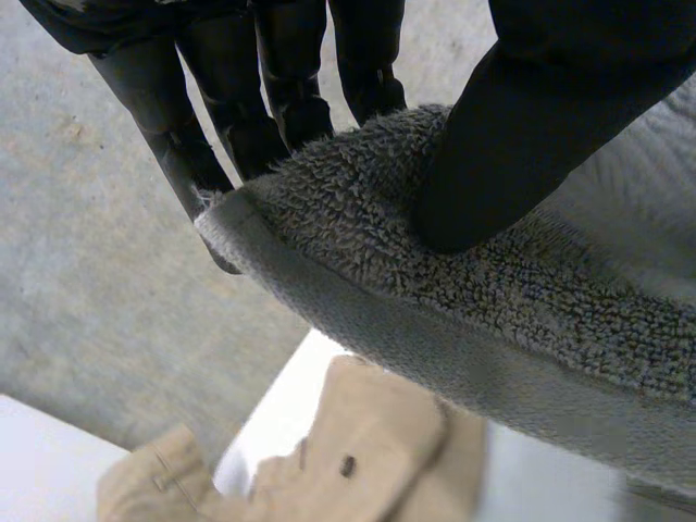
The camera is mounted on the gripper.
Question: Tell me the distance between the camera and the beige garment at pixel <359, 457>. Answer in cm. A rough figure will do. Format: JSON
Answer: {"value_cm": 31}

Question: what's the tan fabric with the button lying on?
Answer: It's lying on a white surface.

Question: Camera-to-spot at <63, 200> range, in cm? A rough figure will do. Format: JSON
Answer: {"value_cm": 53}

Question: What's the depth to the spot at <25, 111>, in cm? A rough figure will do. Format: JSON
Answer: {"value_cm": 51}

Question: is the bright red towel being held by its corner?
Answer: The towel is grey, not bright red.

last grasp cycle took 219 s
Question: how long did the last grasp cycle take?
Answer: 219 s

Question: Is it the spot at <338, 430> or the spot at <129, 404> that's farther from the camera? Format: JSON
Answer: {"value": "spot at <129, 404>"}

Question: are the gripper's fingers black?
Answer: Yes, the fingers are black.

